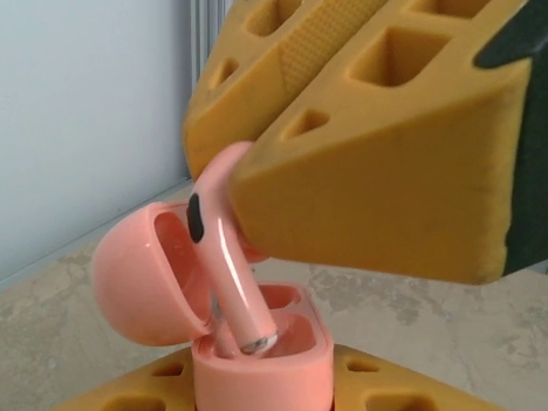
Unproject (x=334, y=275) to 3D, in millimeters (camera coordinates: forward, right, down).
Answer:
(646, 84, 98)

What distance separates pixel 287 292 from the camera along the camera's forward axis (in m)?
0.089

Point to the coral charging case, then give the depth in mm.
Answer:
(265,397), 59 mm

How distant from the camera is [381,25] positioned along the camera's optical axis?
0.064 m

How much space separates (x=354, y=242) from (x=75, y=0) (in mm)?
744

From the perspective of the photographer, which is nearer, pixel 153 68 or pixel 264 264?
pixel 264 264

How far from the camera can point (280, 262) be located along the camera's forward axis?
66.3 cm

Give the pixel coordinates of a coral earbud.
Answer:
(220, 257)

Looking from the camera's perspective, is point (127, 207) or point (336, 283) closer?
point (336, 283)

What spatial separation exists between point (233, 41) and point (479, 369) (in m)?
0.521

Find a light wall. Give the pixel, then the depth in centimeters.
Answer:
(32, 76), 63.7 centimeters

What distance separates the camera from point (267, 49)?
0.242 ft

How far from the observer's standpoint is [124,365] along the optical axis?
1.555 feet

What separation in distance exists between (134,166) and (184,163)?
0.520 ft

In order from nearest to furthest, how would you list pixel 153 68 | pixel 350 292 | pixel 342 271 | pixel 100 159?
pixel 350 292
pixel 342 271
pixel 100 159
pixel 153 68

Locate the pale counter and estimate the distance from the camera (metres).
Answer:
(546, 322), 0.580 metres

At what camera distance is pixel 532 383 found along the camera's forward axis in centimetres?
48.8

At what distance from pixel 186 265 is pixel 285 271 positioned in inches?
22.63

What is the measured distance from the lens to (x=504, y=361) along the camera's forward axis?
51.4 cm

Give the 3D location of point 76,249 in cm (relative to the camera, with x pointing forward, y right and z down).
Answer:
(66.4, -29.1, 6.6)

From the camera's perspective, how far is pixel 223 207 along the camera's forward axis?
0.067 m
